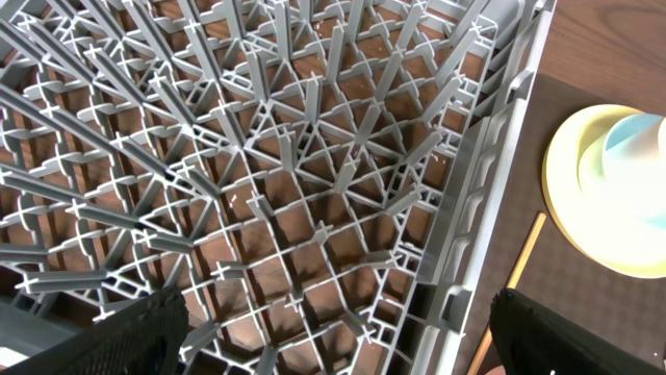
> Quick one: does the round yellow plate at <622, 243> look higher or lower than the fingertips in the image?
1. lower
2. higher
2. higher
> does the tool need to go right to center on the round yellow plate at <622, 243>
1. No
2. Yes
2. Yes
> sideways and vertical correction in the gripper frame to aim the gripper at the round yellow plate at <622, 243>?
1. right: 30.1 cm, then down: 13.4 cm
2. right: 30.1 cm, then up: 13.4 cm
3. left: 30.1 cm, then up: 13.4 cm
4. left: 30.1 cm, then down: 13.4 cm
1. right: 30.1 cm, then down: 13.4 cm
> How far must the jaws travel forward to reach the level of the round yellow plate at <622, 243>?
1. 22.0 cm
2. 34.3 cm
1. 22.0 cm
